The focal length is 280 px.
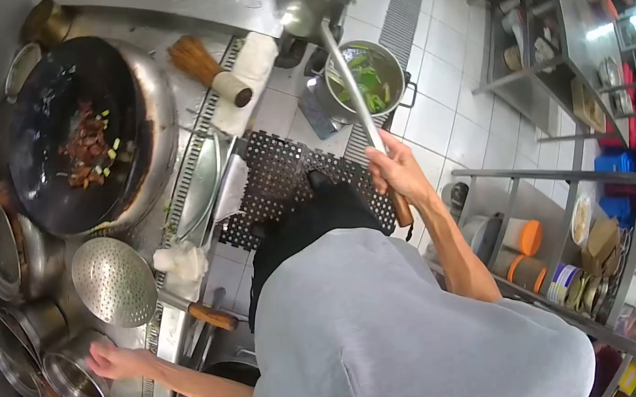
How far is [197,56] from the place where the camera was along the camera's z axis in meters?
0.534

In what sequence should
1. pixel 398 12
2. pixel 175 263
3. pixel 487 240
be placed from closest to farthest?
pixel 175 263 → pixel 487 240 → pixel 398 12

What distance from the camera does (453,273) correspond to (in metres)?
0.386

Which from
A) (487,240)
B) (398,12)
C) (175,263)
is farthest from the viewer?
(398,12)

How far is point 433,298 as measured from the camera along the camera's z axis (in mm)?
269

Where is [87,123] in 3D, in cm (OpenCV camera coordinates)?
(-55.0, -17.9, 48.4)

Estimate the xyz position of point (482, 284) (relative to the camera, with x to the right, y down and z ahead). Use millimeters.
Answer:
(251, 130, 358)

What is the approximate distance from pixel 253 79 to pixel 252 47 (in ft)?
0.252

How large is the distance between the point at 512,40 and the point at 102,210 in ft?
6.833

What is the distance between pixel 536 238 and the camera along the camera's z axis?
2.800 ft

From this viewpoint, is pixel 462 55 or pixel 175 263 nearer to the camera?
pixel 175 263

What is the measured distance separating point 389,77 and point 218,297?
1.234 meters

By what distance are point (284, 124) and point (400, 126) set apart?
2.038ft

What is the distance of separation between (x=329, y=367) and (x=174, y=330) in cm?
56.4

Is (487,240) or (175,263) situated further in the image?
(487,240)

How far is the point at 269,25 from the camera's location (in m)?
0.573

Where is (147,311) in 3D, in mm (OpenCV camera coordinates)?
(-427, 292, 572)

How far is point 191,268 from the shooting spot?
21.14 inches

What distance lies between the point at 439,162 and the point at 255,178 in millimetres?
1006

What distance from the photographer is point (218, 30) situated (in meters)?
0.612

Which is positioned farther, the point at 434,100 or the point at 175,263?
the point at 434,100

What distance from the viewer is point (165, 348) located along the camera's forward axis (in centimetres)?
58.0

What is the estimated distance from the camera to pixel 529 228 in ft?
2.790
